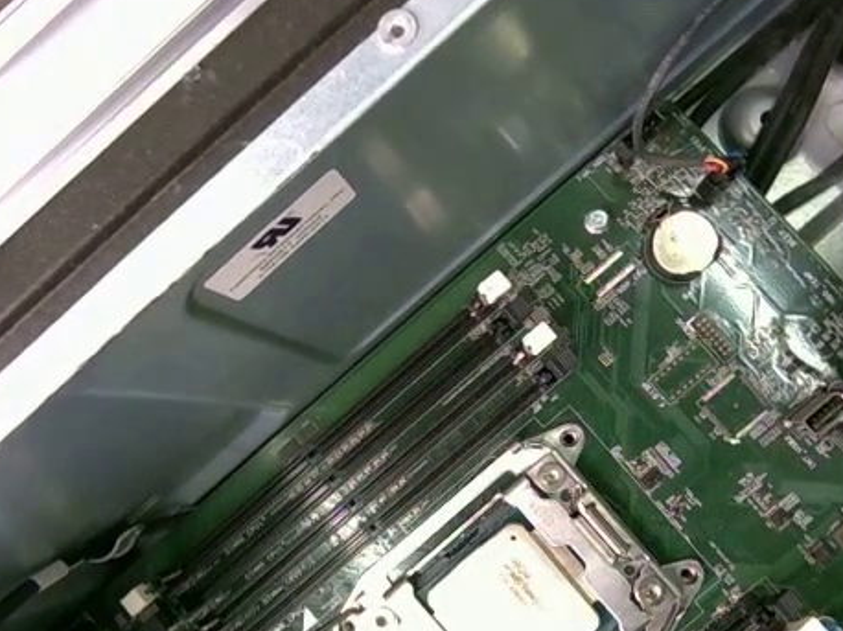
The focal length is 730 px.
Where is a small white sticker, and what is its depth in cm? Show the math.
Position in the image: (330, 195)
Opposite edges: (220, 293), (344, 181)
Apparent size = √((344 - 220)² + (293 - 181)²) = 167 px
True size ≈ 3.0 cm
Depth = focal length × true size / apparent size = 730 × 3.0 / 167 = 13.1 cm
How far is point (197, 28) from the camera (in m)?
0.274
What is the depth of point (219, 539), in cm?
23.9
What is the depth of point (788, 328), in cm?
22.6
